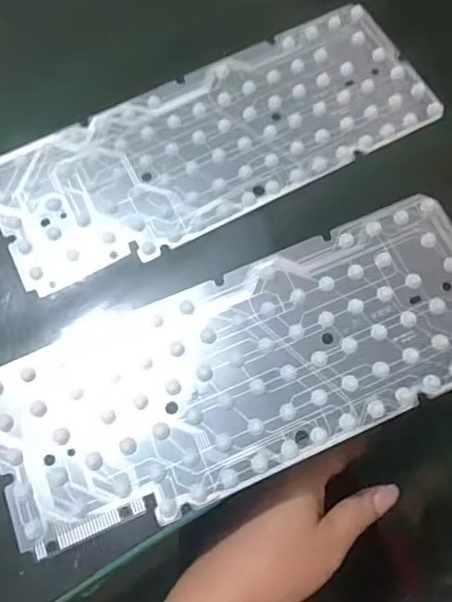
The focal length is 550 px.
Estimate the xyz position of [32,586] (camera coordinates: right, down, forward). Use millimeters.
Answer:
(-94, 139, 280)

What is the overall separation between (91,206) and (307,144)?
14.4 cm

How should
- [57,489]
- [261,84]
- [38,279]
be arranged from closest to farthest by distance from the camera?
[57,489] < [38,279] < [261,84]

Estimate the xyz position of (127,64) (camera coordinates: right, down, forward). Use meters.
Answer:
(-0.235, -0.568, 1.293)

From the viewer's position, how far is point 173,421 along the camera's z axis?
30.0 cm

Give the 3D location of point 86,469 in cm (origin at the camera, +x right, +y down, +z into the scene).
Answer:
(-7.3, 8.8, 29.5)

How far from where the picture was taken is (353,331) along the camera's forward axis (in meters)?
0.31

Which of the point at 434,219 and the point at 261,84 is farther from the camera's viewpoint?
the point at 261,84

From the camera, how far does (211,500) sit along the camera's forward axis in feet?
0.94

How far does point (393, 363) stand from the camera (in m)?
0.30

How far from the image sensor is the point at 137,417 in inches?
11.85

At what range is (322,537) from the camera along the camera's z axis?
0.33m

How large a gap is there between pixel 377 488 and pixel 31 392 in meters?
0.22

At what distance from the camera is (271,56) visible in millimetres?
370

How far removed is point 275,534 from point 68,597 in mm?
110

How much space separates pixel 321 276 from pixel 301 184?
0.06 m

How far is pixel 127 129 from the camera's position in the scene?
13.99 inches

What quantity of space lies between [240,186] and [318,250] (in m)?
0.06

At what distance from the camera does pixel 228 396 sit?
0.993 feet

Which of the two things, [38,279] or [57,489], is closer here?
[57,489]

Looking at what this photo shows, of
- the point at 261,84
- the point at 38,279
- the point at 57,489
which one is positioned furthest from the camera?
the point at 261,84

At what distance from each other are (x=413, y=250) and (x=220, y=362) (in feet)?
0.44

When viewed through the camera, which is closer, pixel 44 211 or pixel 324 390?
pixel 324 390
